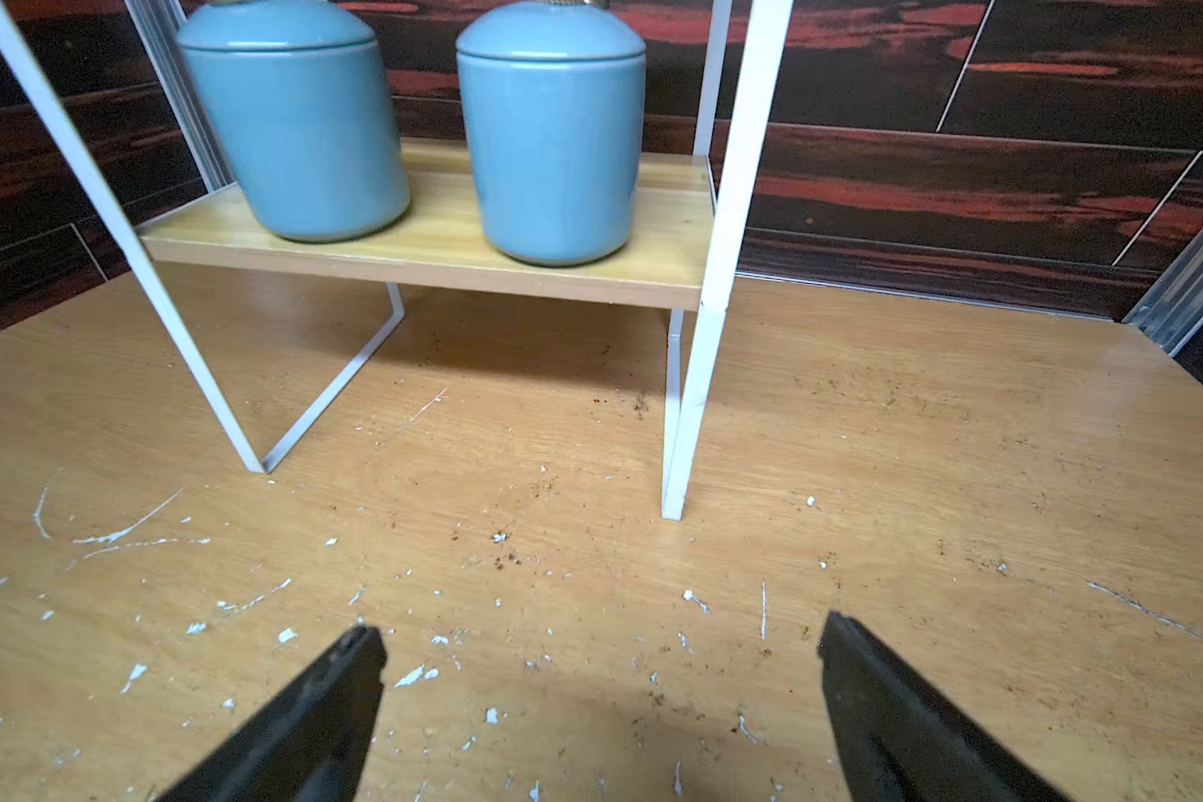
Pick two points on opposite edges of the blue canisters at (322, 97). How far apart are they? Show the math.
True size ≈ 7.7 cm
Endpoints: (217, 138), (385, 73)
Size in the image = √((385 − 217)² + (138 − 73)²) = 180 px
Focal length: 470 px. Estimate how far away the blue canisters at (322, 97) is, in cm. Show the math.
Depth = focal length × true size ÷ size in the image = 470 × 7.7 ÷ 180 = 20.1 cm
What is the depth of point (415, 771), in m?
0.207
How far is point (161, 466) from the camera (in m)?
0.333
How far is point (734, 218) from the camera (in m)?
0.179
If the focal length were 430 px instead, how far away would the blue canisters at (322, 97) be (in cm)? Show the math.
Depth = focal length × true size ÷ size in the image = 430 × 7.7 ÷ 180 = 18.4 cm
